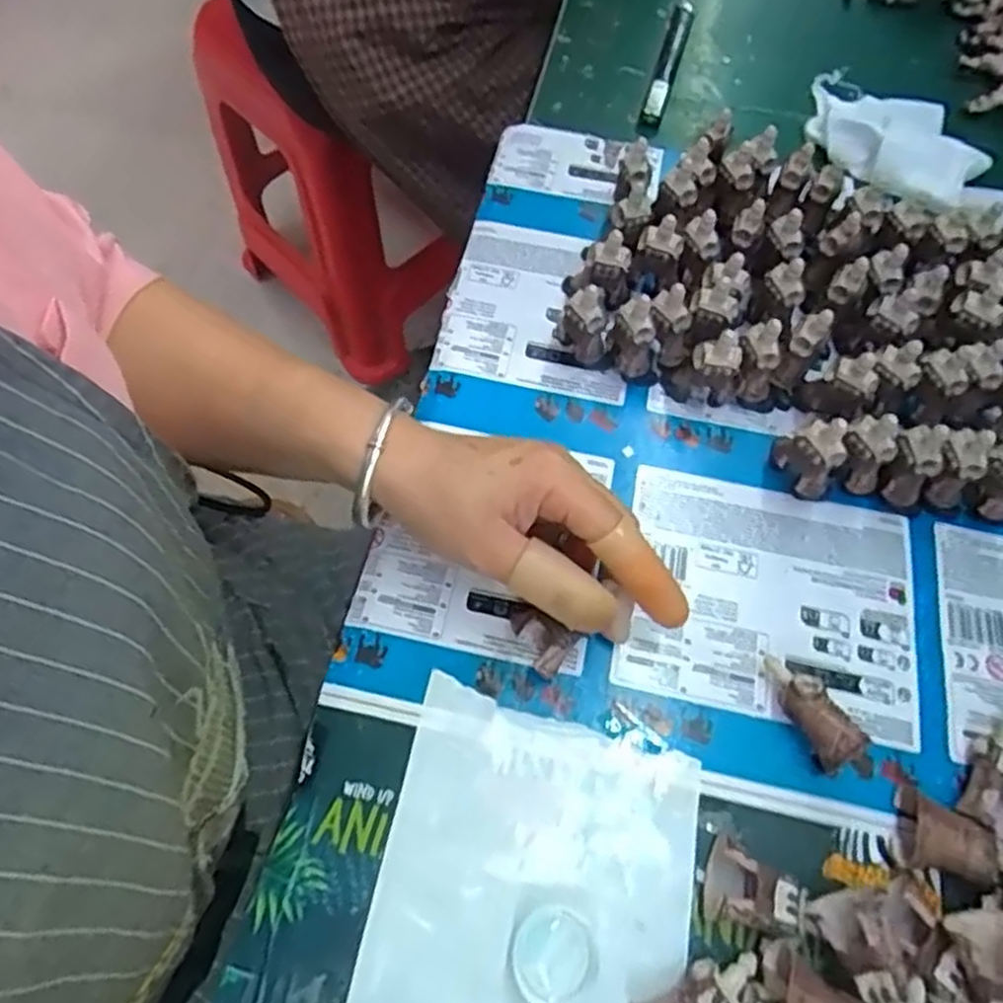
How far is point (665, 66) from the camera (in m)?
0.528
